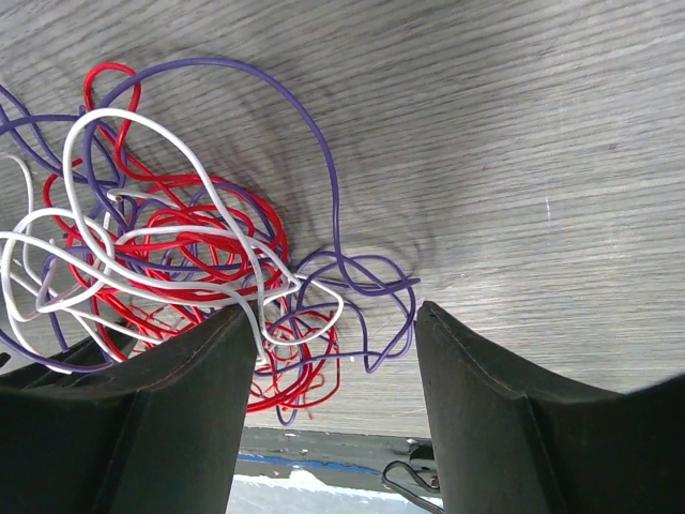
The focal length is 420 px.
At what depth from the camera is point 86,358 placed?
0.682 ft

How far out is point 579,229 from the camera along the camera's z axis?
133 mm

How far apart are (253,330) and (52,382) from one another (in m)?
0.122

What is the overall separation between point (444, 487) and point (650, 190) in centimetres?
10.0

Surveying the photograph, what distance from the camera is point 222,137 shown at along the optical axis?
0.450 feet

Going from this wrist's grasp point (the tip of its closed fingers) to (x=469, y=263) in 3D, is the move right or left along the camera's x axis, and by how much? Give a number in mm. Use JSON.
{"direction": "right", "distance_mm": 49}

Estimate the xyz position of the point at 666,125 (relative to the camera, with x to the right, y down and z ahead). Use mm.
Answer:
(82, -33, 105)

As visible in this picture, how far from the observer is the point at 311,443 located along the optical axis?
1.053 ft

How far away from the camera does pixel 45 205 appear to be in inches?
6.96

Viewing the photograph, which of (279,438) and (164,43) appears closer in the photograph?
(164,43)

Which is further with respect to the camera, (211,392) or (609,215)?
(609,215)

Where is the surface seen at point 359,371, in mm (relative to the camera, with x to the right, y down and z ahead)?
(8, 62, 226)

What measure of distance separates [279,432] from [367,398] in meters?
0.108

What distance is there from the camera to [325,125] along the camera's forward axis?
0.126 metres

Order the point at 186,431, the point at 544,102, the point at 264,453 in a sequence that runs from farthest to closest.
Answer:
the point at 264,453, the point at 544,102, the point at 186,431

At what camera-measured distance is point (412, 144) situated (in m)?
0.125

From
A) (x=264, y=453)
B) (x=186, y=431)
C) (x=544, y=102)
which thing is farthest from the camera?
(x=264, y=453)

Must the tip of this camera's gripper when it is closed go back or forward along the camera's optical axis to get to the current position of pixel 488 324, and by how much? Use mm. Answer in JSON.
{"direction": "forward", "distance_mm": 27}

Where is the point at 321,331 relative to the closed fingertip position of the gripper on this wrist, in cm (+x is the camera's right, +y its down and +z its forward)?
(-0.7, 1.6, 4.2)

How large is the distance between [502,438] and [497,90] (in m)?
0.084

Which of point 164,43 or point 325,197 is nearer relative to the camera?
point 164,43

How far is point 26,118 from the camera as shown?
0.470ft

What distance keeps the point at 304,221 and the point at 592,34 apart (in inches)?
4.00

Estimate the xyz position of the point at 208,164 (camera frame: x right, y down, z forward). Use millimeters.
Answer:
(-48, -32, 147)

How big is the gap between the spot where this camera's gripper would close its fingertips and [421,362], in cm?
3.5

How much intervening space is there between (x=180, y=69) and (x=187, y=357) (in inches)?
3.36

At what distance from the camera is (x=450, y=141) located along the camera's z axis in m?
0.121
